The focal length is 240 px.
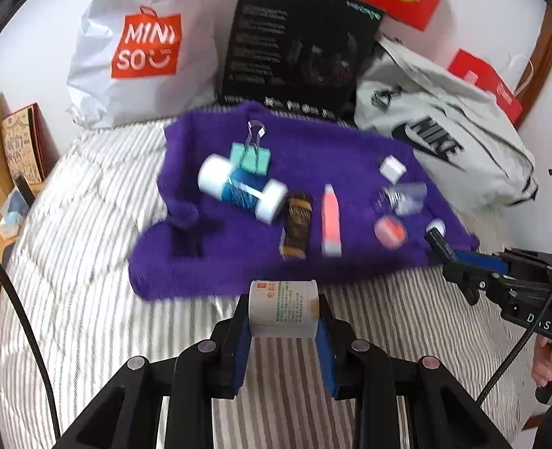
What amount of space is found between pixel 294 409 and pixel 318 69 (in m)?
0.415

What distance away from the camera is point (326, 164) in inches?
11.61

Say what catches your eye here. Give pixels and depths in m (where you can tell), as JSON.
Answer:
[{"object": "black box", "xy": [298, 46], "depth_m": 0.275}, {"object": "Miniso bag", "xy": [147, 50]}, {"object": "grey Nike bag", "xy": [440, 135], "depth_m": 0.294}, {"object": "small white bottle", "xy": [284, 308], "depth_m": 0.102}, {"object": "purple cloth", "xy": [224, 266], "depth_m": 0.147}]

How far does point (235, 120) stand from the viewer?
26.3cm

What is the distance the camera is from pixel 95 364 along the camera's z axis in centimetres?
11.2

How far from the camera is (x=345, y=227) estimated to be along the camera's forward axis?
233mm

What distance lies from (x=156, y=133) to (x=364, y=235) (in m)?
0.291

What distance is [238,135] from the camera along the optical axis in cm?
26.9

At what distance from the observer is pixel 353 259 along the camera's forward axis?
0.562 ft

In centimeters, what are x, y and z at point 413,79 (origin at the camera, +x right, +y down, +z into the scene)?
(21.5, -23.6, 27.9)

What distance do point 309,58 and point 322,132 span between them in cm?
12.7

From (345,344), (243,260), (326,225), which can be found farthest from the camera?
(326,225)

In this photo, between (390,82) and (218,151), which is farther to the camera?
(390,82)

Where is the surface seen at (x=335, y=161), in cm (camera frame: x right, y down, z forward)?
(7.8, -8.4, 30.2)

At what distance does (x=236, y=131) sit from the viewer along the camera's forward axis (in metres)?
0.267

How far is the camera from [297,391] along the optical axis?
0.136m

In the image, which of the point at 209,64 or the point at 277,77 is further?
the point at 277,77

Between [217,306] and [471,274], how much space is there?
206 millimetres
